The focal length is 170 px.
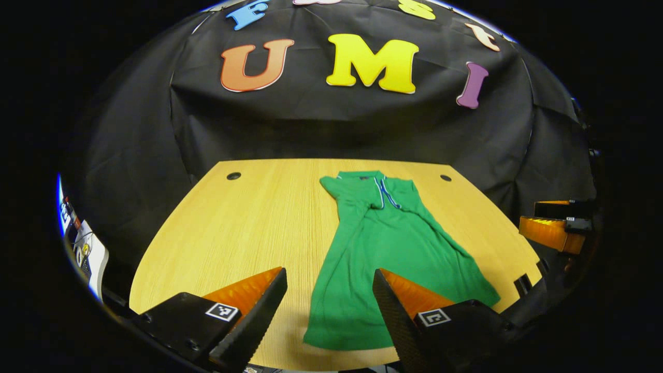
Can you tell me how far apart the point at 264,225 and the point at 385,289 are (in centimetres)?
27.3

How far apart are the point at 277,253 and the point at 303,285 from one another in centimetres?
7.8

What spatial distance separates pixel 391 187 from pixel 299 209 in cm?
25.4

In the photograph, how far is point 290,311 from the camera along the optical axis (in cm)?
16.5

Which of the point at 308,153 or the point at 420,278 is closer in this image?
the point at 420,278

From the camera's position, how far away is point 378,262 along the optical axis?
0.790 feet

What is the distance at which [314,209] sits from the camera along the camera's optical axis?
0.355 metres

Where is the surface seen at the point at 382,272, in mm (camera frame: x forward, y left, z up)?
(112, -41, -77)

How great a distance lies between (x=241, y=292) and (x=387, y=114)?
66.0 cm

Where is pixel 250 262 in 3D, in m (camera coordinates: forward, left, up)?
(0.228, 0.133, -0.143)

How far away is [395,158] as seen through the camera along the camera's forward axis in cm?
67.5

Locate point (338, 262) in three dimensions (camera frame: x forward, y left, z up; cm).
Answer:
(24.0, -1.3, -13.7)

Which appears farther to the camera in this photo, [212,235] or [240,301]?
[212,235]

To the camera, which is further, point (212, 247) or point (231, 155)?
point (231, 155)

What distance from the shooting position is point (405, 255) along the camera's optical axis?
25.3cm

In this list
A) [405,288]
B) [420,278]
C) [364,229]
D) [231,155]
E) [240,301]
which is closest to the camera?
[240,301]

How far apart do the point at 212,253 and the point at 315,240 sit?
19.9 centimetres

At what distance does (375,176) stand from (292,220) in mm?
280

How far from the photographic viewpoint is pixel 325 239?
287 millimetres

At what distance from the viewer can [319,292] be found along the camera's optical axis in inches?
7.57

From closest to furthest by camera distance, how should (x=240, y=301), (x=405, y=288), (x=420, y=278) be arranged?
1. (x=240, y=301)
2. (x=405, y=288)
3. (x=420, y=278)

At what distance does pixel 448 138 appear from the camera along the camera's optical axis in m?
0.613

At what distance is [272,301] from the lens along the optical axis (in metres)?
0.080
